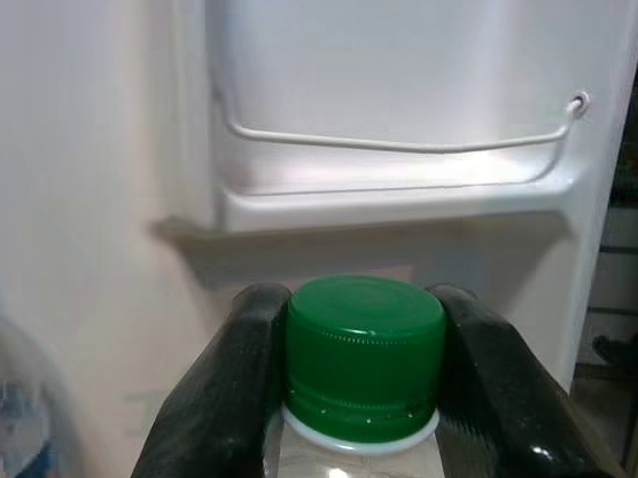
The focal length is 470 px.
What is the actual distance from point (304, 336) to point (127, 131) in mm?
154

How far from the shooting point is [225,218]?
19.8cm

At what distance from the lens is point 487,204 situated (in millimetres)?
228

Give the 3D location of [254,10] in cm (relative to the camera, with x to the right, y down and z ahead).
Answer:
(-2.6, -9.2, 19.1)

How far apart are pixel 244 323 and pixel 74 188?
0.151 meters

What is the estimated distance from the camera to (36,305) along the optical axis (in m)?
0.191

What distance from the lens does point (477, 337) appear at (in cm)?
7.3

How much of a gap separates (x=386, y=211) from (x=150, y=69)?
0.115 metres

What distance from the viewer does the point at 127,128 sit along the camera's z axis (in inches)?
7.60

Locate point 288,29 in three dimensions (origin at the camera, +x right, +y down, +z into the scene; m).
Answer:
(-0.013, -0.087, 0.197)

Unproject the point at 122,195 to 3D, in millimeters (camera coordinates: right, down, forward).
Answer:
(-83, -18, 198)

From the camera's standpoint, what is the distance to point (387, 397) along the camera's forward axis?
0.235 ft

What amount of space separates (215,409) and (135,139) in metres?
0.162

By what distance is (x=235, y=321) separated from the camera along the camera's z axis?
0.078 meters

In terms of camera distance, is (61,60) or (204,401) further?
(61,60)

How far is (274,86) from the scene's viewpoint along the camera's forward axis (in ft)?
0.660

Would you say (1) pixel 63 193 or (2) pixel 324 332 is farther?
(1) pixel 63 193

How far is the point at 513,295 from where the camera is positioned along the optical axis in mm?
277

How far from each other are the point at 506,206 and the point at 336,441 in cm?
18.9

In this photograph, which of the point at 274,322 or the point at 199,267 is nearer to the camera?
the point at 274,322

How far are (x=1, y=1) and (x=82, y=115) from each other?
4.5cm
